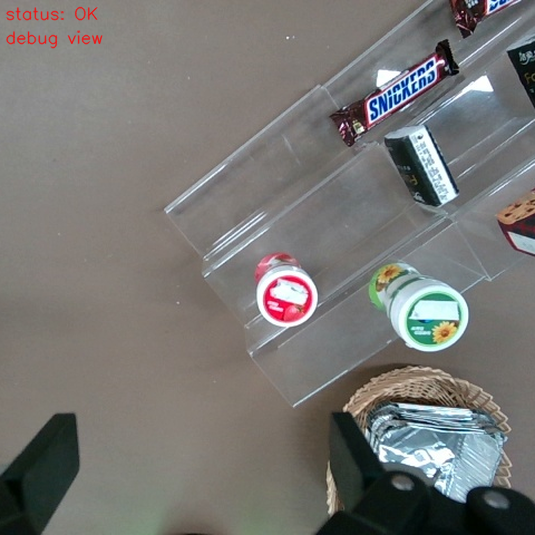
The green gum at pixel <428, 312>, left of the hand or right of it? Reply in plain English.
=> For the green gum at pixel <428, 312>, it's right.
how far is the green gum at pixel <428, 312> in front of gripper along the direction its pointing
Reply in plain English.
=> About 169 mm.
